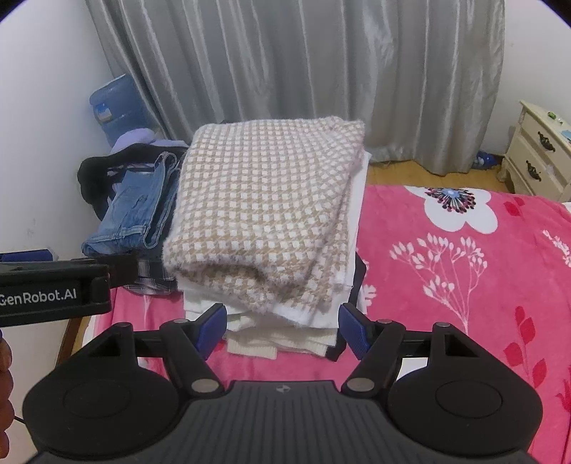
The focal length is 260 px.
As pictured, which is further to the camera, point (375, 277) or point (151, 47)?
point (151, 47)

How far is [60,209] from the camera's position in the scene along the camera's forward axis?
2.616ft

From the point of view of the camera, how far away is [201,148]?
329mm

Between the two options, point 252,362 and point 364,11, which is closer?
point 252,362

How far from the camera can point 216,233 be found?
0.250 metres

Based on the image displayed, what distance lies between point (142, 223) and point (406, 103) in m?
1.101

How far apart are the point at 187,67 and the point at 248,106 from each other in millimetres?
341

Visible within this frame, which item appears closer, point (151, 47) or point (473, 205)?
point (473, 205)

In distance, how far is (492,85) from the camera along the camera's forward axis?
0.811 m

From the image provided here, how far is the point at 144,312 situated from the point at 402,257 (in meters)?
0.496

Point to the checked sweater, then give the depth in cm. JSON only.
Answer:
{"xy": [264, 221], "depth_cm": 27.3}

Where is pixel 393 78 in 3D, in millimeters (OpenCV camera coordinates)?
(422, -612, 878)

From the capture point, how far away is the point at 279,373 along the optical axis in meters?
0.360

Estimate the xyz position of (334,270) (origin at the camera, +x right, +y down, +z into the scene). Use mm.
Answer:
(55, 43, 306)

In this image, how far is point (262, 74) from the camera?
0.937 m

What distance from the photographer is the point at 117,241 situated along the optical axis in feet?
1.237

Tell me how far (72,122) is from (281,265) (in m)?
1.153

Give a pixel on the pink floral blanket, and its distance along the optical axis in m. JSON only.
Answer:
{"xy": [446, 278], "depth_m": 0.444}

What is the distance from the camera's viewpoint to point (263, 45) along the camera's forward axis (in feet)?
2.737
